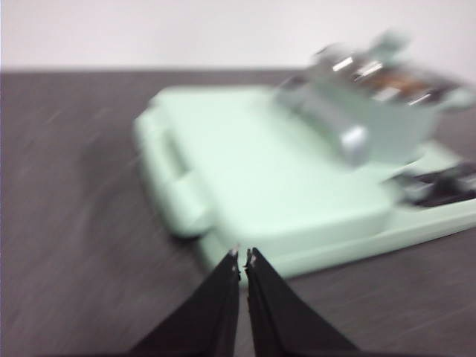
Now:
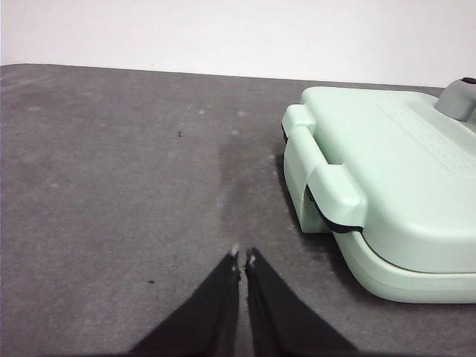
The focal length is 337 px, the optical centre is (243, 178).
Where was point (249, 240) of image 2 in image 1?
[118, 252]
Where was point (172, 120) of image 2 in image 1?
[17, 133]
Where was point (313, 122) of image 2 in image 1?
[166, 129]
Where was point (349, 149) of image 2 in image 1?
[195, 159]
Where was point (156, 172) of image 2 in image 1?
[5, 199]
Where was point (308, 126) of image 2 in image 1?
[160, 135]
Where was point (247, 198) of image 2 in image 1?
[112, 211]
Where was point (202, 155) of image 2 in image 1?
[58, 170]
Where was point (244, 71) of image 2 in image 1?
[98, 65]
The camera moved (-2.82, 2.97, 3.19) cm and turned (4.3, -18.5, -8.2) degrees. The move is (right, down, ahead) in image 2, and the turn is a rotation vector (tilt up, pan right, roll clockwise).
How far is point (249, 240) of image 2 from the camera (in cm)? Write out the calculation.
Same point in image 1: (118, 252)
Lens distortion: small
With the camera's turn undone = (118, 252) rotated by (-4.3, 18.5, 8.2) degrees = (220, 263)
Disparity in x = 220 − 249 = -29 px
Pixels from centre = 220 − 243 = -23 px
Depth = (focal length × move right − pixels from centre × move ahead) / disparity = (337 × (-2.82) − (-23) × 3.19) / (-29) = (-950.34 − (-73.37)) / (-29) = -876.97 / (-29) = 30.2 cm
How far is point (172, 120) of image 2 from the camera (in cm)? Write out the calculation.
Same point in image 1: (17, 133)
Lens distortion: small
With the camera's turn undone = (17, 133) rotated by (-4.3, 18.5, 8.2) degrees = (157, 143)
Disparity in y = 143 − 120 = 23 px
Pixels from centre = 143 − 178 = -35 px
Depth = (focal length × move down − pixels from centre × move ahead) / disparity = (337 × 2.97 − (-35) × 3.19) / 23 = (1000.89 − (-111.65)) / 23 = 1112.54 / 23 = 48.4 cm
